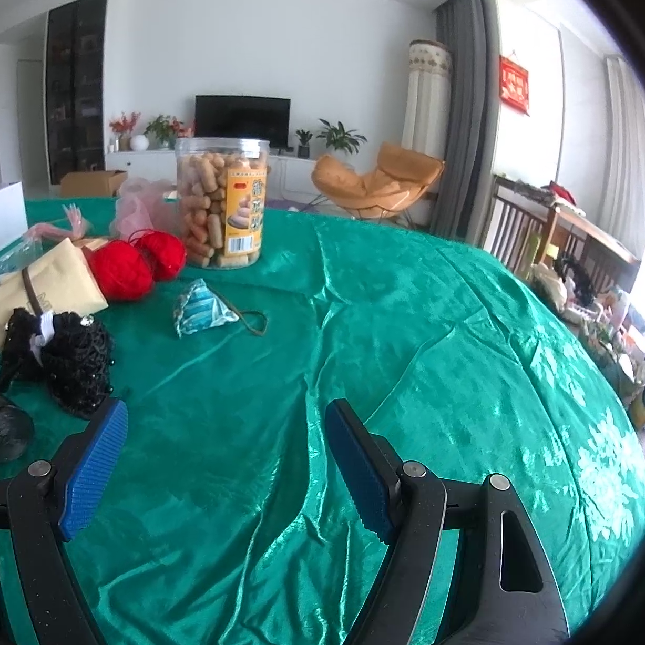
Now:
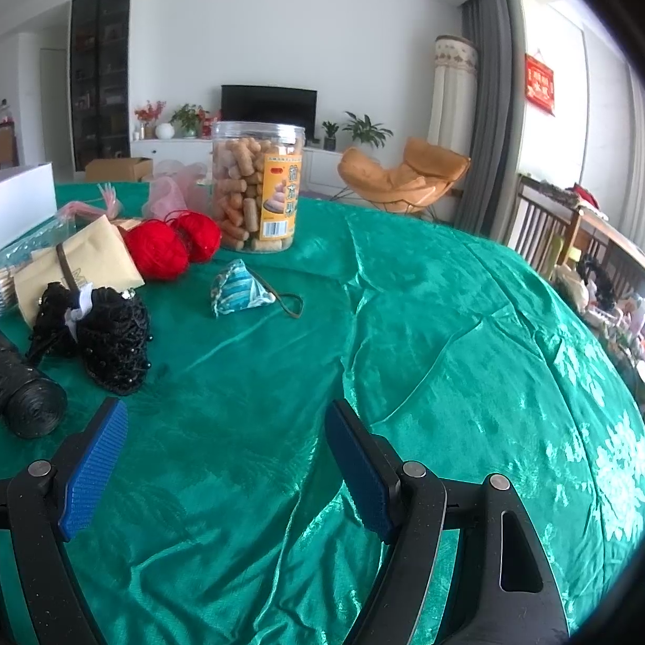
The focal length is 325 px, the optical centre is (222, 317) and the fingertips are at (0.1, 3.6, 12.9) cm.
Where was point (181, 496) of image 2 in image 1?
[144, 518]
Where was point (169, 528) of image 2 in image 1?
[134, 549]
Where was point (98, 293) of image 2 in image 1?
[61, 318]
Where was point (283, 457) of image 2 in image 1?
[245, 478]
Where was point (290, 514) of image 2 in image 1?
[252, 534]
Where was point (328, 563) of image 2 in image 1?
[292, 582]
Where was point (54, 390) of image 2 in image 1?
[20, 417]
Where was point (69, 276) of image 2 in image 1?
[34, 301]
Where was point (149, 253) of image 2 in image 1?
[112, 274]
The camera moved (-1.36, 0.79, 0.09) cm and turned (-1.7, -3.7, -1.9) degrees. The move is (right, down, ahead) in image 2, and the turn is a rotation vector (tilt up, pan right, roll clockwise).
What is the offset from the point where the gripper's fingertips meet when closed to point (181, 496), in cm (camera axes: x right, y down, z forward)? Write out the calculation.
Same point in image 1: (144, 518)
Lens distortion: too large to triangulate
Estimated depth ≈ 14.8 cm
Right of the camera ≈ -2.1 cm
Down from the camera ≈ 9.2 cm
From the fingertips = (right, down, depth) - fingertips = (-2.1, 9.2, 14.8) - (0.1, 3.6, 12.9) = (-2.2, 5.6, 1.9) cm
Would the fingertips close on that exact spot? no
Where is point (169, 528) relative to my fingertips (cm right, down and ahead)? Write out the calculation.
Same point in image 1: (134, 549)
Lens distortion: too large to triangulate
Estimated depth ≈ 13.3 cm
Right of the camera ≈ -2.6 cm
Down from the camera ≈ 10.3 cm
From the fingertips = (right, down, depth) - fingertips = (-2.6, 10.3, 13.3) - (0.1, 3.6, 12.9) = (-2.7, 6.7, 0.4) cm
Would the fingertips close on that exact spot? no
